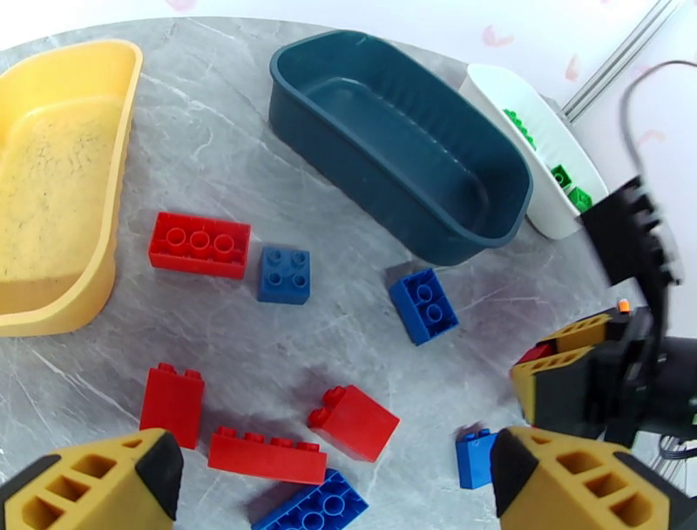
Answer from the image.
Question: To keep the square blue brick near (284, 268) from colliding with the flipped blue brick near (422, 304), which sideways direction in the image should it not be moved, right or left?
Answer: right

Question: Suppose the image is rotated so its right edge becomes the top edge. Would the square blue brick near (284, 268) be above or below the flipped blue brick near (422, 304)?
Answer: below

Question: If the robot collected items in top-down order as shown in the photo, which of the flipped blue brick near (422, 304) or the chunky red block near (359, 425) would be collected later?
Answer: the chunky red block

